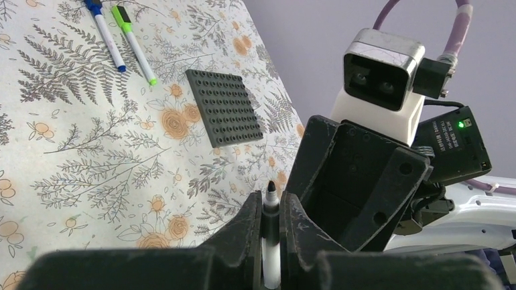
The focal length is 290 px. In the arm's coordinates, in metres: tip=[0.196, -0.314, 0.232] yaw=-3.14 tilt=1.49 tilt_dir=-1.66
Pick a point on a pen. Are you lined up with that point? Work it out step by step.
Pen: pixel (124, 23)
Going straight down, the gripper lands at: (88, 263)
Offset right in the image ≈ -0.063 m (measured parallel to the ground, though from here the point appears right of the landing spot)
Offset up in the image ≈ 0.286 m
Image right, in the arm's axes = (cos(yaw), sin(yaw)) = (cos(-3.14), sin(-3.14)) = (-1.000, -0.002)
Image up, in the arm's axes = (-sin(yaw), cos(yaw)) = (0.002, -1.000)
Move = offset right × image right + offset up × image up = -0.063 × (-1.000, -0.002) + 0.286 × (0.002, -1.000) = (0.064, -0.286) m
Goal = tip + move = (0.196, -0.314) + (0.064, -0.286) = (0.260, -0.600) m
Length of the move = √(0.064² + (-0.286)²) = 0.293 m
Lined up (within 0.02 m)? 0.293 ≥ 0.02, so no
